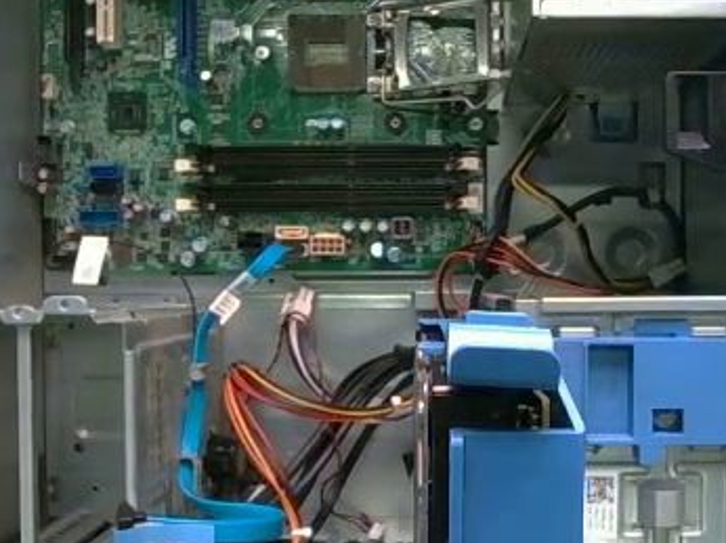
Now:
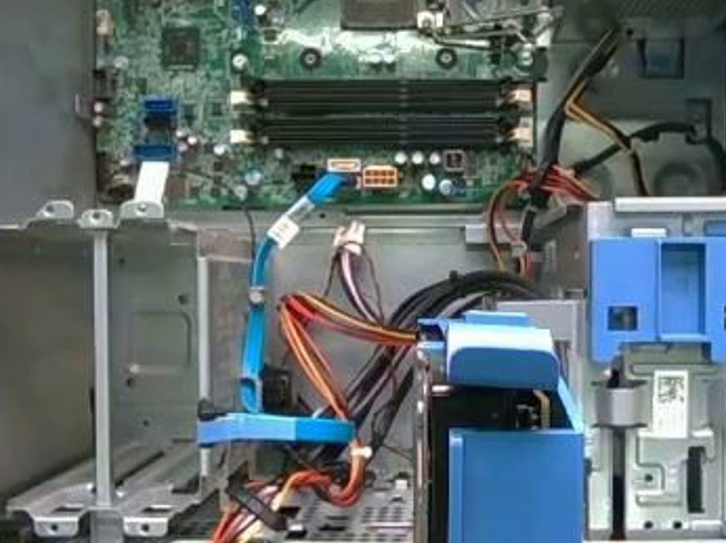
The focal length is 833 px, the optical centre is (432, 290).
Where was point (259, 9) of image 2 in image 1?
[205, 73]
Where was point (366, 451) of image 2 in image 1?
[305, 531]
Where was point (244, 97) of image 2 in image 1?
[189, 164]
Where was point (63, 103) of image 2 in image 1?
[5, 172]
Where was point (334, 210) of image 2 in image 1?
[283, 276]
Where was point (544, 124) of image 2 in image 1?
[494, 190]
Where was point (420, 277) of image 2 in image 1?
[367, 346]
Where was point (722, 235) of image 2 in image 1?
[652, 335]
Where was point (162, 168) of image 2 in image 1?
[101, 244]
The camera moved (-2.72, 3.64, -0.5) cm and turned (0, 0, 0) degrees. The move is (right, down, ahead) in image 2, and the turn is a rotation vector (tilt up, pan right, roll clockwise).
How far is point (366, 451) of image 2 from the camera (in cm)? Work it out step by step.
Same point in image 1: (305, 531)
Lens distortion: small
With the camera's turn undone = (305, 531) rotated by (0, 0, 0) degrees = (305, 531)
Parallax in y = 531 - 451 = 80 px
Pixels from centre = 531 - 290 = 241 px
Depth = (focal length * move down - pixels from centre * move ahead) / parallax = (833 * 3.64 - 241 * (-0.5)) / 80 = (3032.12 - (-120.5)) / 80 = 3152.62 / 80 = 39.4 cm
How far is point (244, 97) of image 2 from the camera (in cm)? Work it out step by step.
Same point in image 1: (189, 164)
Lens distortion: small
With the camera's turn undone = (189, 164) rotated by (0, 0, 0) degrees = (189, 164)
Parallax in y = 164 - 97 = 67 px
Pixels from centre = 164 - 290 = -126 px
Depth = (focal length * move down - pixels from centre * move ahead) / parallax = (833 * 3.64 - (-126) * (-0.5)) / 67 = (3032.12 - 63) / 67 = 2969.12 / 67 = 44.3 cm
